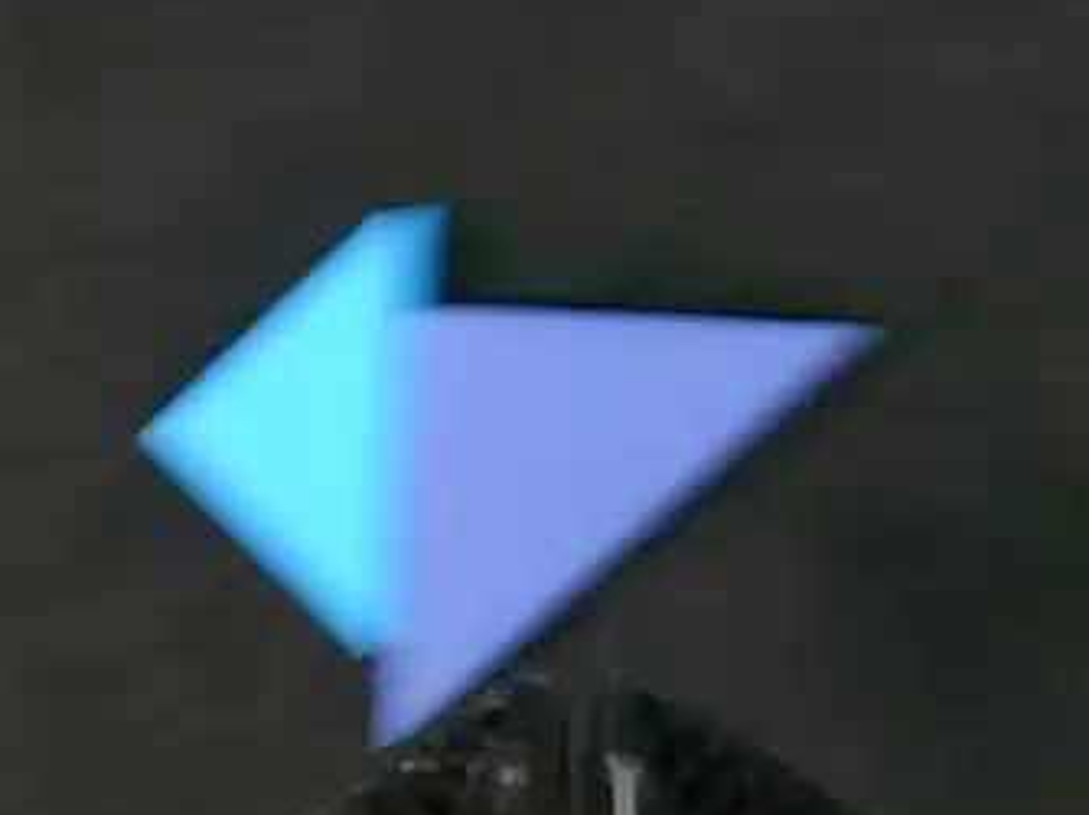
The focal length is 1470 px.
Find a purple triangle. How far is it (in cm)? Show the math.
Position in the image: (562, 425)
Edge pixels: (434, 314), (632, 543)
Span in pixels = √((632 − 434)² + (543 − 314)²) = 303 px
Physical span ≈ 3.2 cm
Depth = focal length × physical span ÷ span in pixels = 1470 × 3.2 ÷ 303 = 15.5 cm
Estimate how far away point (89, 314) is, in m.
0.158
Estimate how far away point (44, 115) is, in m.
0.153
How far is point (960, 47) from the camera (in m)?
0.160
